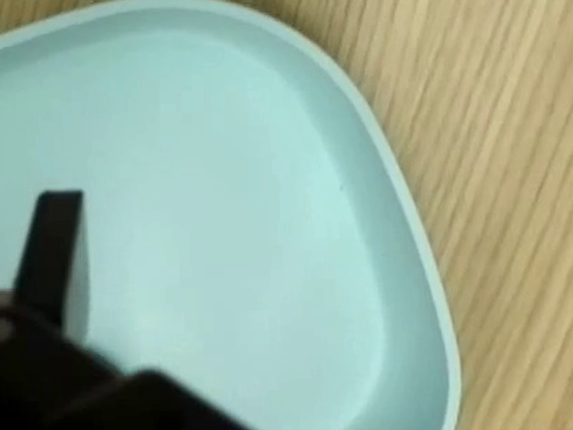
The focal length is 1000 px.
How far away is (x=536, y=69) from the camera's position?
0.982ft

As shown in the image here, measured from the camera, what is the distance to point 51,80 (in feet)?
0.92

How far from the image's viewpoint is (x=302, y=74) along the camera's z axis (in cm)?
27.4

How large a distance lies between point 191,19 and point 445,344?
4.60 inches

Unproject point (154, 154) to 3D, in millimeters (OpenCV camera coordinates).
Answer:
(-39, -18, 292)

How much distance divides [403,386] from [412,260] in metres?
0.05

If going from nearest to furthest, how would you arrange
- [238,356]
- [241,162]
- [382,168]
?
[382,168] → [241,162] → [238,356]

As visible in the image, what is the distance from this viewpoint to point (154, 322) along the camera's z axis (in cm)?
31.4

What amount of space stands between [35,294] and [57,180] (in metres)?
0.17

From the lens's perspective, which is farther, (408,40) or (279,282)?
(279,282)

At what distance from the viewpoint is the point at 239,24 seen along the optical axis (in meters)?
0.26

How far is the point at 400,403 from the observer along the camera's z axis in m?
0.32

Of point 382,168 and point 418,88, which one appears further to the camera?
point 418,88

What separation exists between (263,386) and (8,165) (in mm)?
108

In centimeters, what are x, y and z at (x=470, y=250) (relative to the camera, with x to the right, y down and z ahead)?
(5.6, 1.0, 32.0)

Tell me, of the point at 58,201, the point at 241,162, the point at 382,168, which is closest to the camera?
the point at 58,201

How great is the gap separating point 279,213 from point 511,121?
0.07 metres

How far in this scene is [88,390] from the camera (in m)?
0.10

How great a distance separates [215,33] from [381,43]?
4.9 cm

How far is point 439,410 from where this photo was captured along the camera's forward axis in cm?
30.8

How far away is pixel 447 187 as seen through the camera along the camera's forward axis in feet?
1.02

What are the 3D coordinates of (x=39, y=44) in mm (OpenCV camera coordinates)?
(-66, -45, 260)
